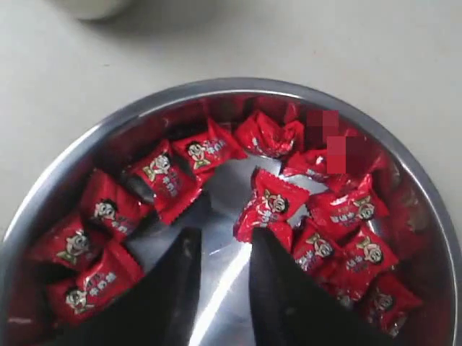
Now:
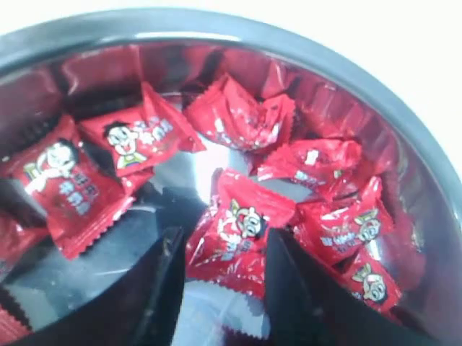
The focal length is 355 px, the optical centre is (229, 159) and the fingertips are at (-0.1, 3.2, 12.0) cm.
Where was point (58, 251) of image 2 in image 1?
[159, 220]
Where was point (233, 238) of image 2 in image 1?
[266, 213]
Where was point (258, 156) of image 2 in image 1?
[284, 161]
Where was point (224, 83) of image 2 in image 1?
[257, 115]
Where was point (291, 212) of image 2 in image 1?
[306, 198]
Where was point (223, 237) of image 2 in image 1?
[260, 212]
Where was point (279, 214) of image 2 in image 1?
[298, 199]
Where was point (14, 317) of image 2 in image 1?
[133, 260]
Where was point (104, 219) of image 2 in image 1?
[185, 201]
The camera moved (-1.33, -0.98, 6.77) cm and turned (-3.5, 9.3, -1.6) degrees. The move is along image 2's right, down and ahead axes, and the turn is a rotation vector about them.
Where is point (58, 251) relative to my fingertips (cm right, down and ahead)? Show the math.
Match in image 1: (159, 220)
Lens distortion: small
Corrected for the turn = (159, 220) rotated by (3.5, -9.3, 1.6) degrees = (96, 197)
Parallax in y = 197 - 251 = -54 px
Pixels from centre = 197 - 159 = 38 px
Depth = (focal length * move down - pixels from centre * move ahead) / parallax = (355 * (-0.98) - 38 * 6.77) / (-54) = (-347.9 - 257.26) / (-54) = -605.16 / (-54) = 11.2 cm
Right of the camera = (x - centre x) * depth / focal length = (58 - 229) * 11.2 / 355 = -5.4 cm
Down from the camera = (y - centre y) * depth / focal length = (251 - 159) * 11.2 / 355 = 2.9 cm
From the fingertips = (right, down, depth) - fingertips = (-5.4, 2.9, 11.2) - (-0.1, 3.2, 12.0) = (-5.3, -0.3, -0.8) cm
Would closing now pinch that exact spot? no
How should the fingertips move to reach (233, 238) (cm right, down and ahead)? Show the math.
Match in image 1: (266, 213)
Lens distortion: small
Corrected for the turn = (266, 213) rotated by (3.5, -9.3, 1.6) degrees = (207, 191)
Parallax in y = 191 - 238 = -47 px
Pixels from centre = 191 - 159 = 32 px
Depth = (focal length * move down - pixels from centre * move ahead) / parallax = (355 * (-0.98) - 32 * 6.77) / (-47) = (-347.9 - 216.64) / (-47) = -564.54 / (-47) = 12.0 cm
Right of the camera = (x - centre x) * depth / focal length = (233 - 229) * 12.0 / 355 = 0.1 cm
Down from the camera = (y - centre y) * depth / focal length = (238 - 159) * 12.0 / 355 = 2.7 cm
From the fingertips = (right, down, depth) - fingertips = (0.1, 2.7, 12.0) - (-0.1, 3.2, 12.0) = (0.2, -0.5, 0.0) cm
Would closing now pinch that exact spot? yes
